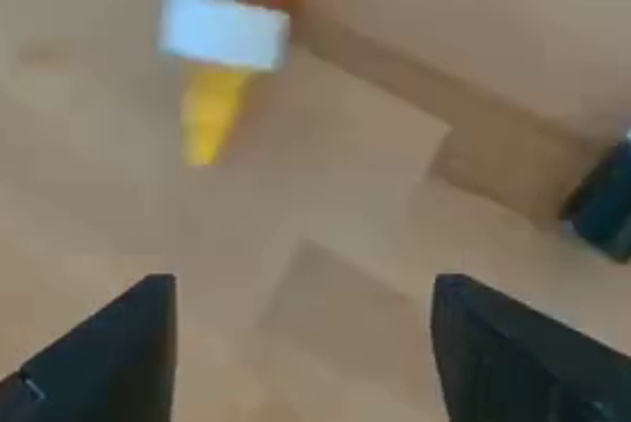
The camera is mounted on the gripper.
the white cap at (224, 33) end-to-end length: 3.1cm.
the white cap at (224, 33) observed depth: 17.3cm.
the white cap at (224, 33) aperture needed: 1.5cm.
